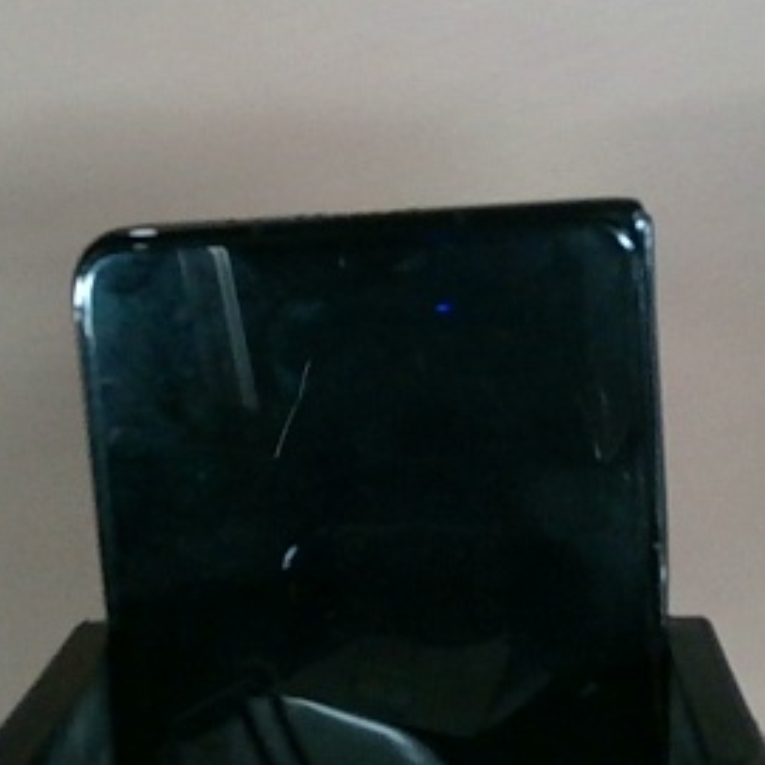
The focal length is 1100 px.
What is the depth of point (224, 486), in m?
0.139
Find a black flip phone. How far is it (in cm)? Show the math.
Pixel: (379, 472)
Opposite edges: (106, 577), (661, 552)
Apparent size = sqrt((661 - 106)**2 + (577 - 552)**2) = 556 px
Real size ~ 7.2 cm
Depth = focal length * real size / apparent size = 1100 * 7.2 / 556 = 14.2 cm
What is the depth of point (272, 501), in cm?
13.9
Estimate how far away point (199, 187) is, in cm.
26.4
